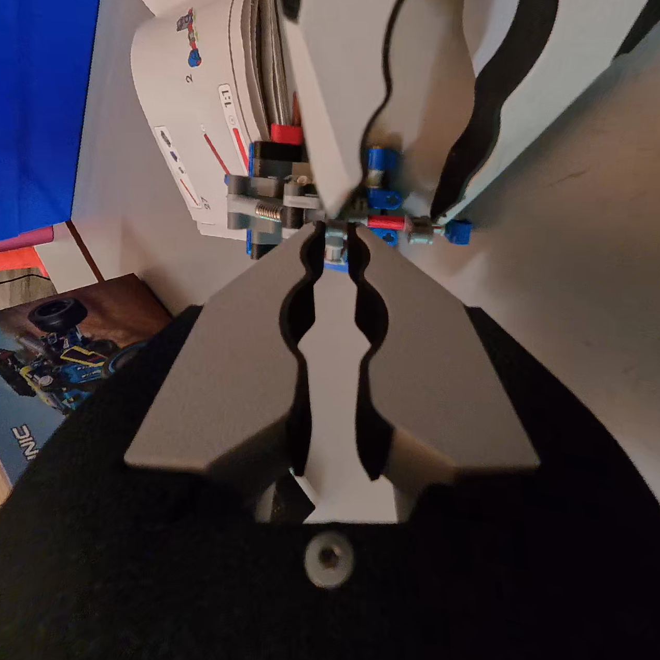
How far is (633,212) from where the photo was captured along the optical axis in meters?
0.126

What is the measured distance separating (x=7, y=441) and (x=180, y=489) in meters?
0.270

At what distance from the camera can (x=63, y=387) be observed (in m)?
0.298

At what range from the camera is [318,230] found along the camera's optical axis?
0.125 meters

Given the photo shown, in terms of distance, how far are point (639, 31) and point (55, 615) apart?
141mm

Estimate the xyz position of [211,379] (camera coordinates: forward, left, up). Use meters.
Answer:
(0.080, 0.022, -0.008)

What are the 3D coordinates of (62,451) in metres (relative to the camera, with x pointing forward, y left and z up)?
(0.070, 0.042, -0.018)

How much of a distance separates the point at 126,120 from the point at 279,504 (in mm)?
307

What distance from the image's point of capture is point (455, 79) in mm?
143

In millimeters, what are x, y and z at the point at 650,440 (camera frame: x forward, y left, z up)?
(152, -112, -37)

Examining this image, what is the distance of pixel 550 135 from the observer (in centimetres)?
13.1

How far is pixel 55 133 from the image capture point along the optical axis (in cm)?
34.7

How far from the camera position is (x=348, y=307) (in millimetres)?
225

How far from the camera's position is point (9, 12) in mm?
242

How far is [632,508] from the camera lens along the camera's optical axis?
0.063 meters
